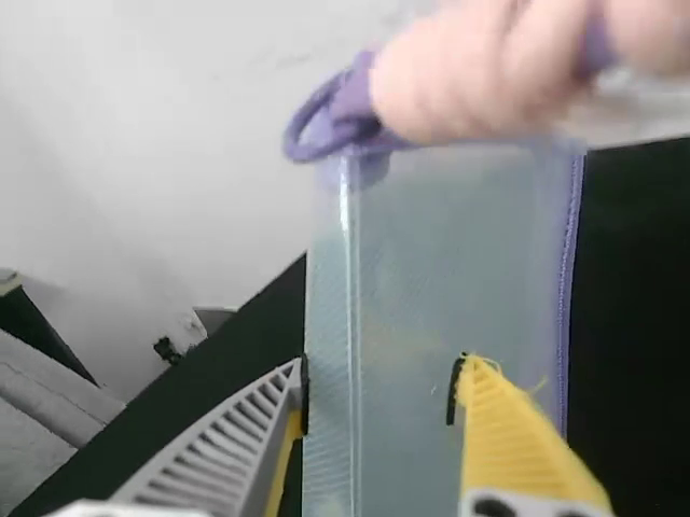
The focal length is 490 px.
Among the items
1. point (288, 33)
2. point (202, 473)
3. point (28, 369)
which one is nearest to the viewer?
point (202, 473)

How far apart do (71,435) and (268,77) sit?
679mm

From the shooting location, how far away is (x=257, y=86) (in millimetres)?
971

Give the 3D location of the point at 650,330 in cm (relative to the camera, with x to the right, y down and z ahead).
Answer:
(20.7, 5.0, 32.0)

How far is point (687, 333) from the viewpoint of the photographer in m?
0.307

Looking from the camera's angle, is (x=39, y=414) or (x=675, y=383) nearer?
(x=675, y=383)

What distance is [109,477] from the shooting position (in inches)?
15.93

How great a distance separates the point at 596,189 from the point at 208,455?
0.501 meters

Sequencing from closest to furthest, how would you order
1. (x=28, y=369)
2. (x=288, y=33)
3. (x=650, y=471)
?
(x=650, y=471) → (x=28, y=369) → (x=288, y=33)

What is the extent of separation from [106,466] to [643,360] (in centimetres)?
41.9

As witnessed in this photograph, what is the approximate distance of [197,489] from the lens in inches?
3.36

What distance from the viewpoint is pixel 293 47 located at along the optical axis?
854 millimetres

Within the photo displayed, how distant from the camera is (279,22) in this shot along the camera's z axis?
83.9 centimetres

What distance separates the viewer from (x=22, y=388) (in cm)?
57.7

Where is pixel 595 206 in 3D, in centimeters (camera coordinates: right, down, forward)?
(24.9, -4.5, 46.7)

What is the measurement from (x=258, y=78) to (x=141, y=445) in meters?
0.734

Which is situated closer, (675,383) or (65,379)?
(675,383)

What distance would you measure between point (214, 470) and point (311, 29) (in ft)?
2.703

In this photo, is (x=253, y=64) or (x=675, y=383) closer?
(x=675, y=383)

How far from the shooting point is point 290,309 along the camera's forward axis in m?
0.519

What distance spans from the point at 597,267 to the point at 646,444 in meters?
0.168

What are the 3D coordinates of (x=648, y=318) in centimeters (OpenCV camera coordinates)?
(21.1, 4.3, 32.9)

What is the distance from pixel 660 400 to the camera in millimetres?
277
